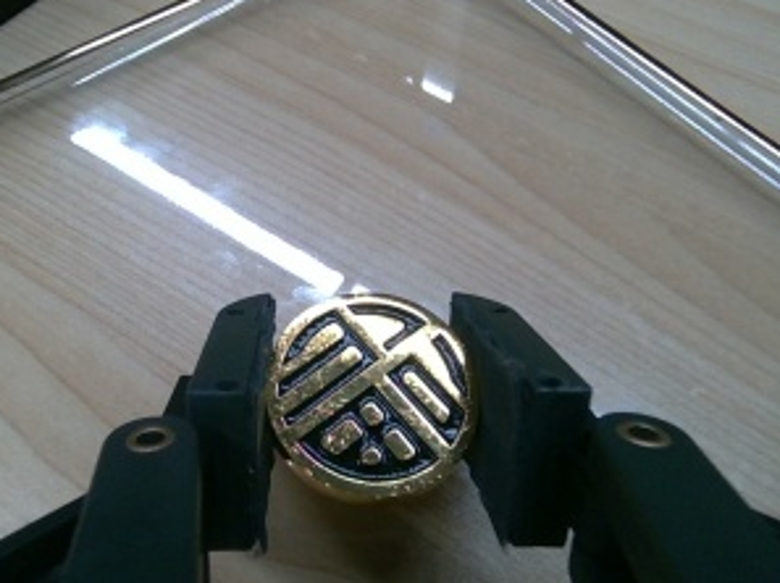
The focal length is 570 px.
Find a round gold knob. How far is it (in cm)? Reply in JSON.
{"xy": [371, 410], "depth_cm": 8.6}
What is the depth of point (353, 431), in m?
0.08
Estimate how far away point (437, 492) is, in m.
0.11
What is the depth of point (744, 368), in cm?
12.2
